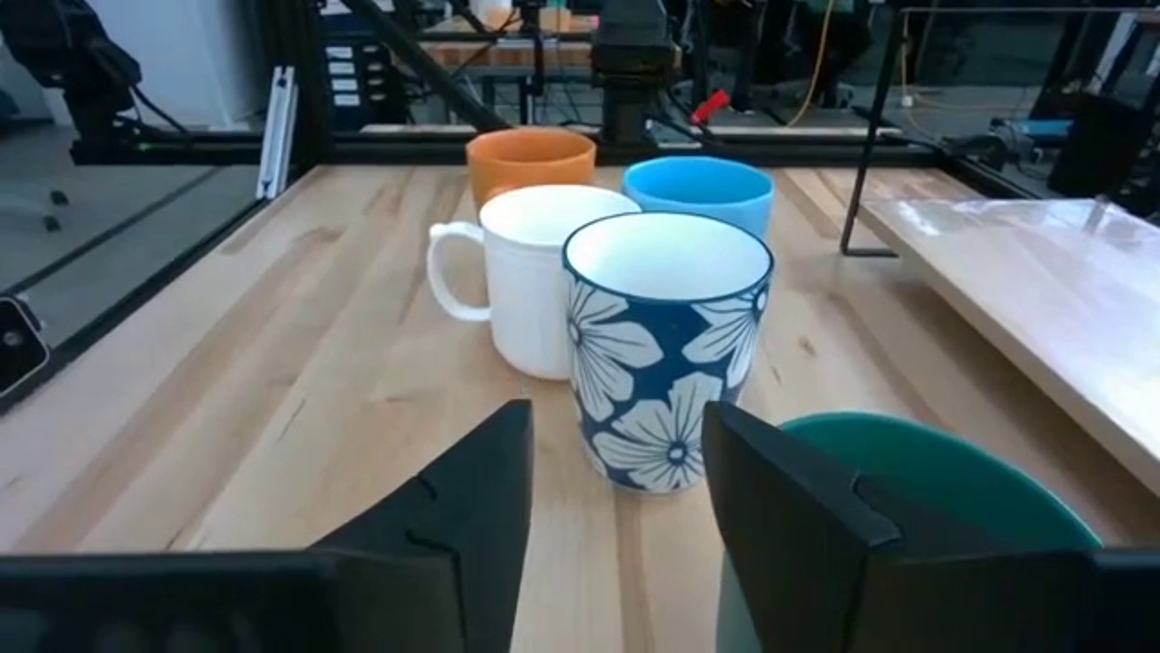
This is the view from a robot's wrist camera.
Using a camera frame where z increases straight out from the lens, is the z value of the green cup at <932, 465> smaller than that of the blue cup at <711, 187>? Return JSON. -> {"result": "yes"}
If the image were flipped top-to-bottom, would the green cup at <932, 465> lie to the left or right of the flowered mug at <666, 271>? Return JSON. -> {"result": "right"}
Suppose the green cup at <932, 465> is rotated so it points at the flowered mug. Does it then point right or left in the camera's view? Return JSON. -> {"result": "left"}
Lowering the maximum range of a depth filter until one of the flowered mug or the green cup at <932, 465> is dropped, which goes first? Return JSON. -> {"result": "the flowered mug"}
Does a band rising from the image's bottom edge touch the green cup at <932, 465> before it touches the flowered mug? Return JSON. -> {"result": "yes"}
